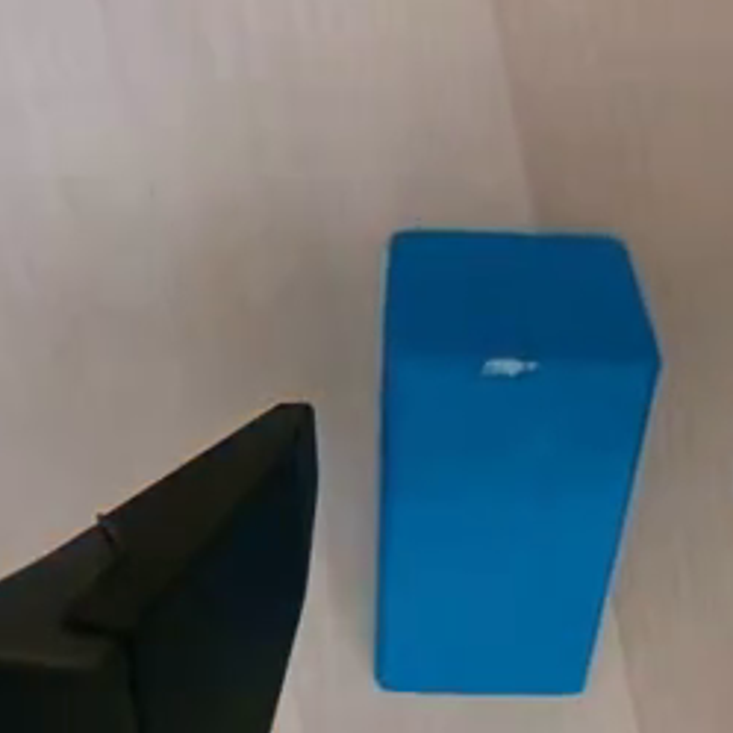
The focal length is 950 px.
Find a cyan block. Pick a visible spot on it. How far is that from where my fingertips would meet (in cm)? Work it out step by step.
Where the fingertips would meet: pixel (518, 455), depth ≈ 11.0 cm
Cyan block: pixel (522, 363), depth ≈ 11.1 cm
Ahead = object depth - fingertip depth = 11.1 - 11.0 = 0.1 cm
Right of the fingertips ≈ 0.1 cm
Down from the fingertips ≈ -1.0 cm
Distance = sqrt(ahead^2 + right^2 + down^2) = sqrt(0.1^2 + 0.1^2 + (-1.0)^2) = 1.0 cm
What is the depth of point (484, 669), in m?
0.136
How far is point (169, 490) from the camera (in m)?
0.082
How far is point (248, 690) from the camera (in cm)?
8.1
